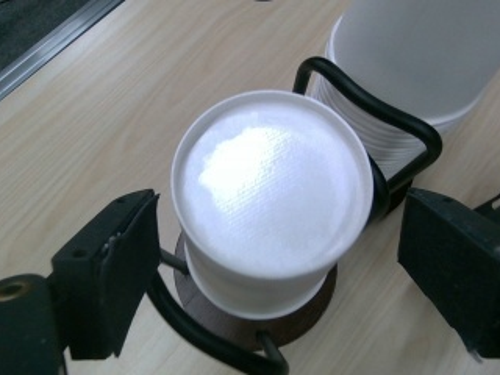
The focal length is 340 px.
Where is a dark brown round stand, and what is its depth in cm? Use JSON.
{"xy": [236, 328], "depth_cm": 20.7}
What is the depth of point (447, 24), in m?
0.11
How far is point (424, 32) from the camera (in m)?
0.11
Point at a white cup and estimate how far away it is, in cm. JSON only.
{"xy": [272, 178], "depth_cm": 9.9}
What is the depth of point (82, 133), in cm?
26.5
